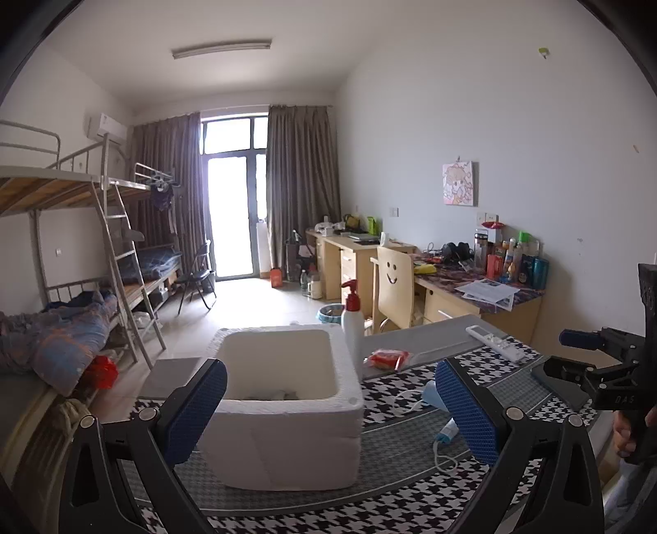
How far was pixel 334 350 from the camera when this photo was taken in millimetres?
293

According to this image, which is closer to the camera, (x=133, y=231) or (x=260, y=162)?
(x=133, y=231)

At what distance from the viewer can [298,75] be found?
8.931 feet

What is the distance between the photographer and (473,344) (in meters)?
0.565

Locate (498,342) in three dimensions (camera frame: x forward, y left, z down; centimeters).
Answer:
(52.2, -42.0, 14.2)

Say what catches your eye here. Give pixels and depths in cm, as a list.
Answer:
- houndstooth table [370, 500]: 22.7 cm
- white foam box [288, 406]: 20.1 cm

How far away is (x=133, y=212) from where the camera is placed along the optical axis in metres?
2.938

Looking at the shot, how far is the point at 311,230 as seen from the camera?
349.9 centimetres

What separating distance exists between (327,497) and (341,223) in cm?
307.6

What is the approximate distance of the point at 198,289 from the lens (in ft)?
9.424

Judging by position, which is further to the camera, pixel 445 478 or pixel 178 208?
pixel 178 208

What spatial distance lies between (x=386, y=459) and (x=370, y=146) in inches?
117.63

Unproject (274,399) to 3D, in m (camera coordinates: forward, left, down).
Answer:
(0.351, 0.085, 0.172)

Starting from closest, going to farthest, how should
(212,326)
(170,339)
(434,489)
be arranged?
1. (434,489)
2. (170,339)
3. (212,326)

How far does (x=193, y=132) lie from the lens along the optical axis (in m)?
2.897

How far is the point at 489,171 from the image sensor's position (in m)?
1.184

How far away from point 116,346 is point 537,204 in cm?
314.8

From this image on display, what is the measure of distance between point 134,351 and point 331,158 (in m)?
3.662
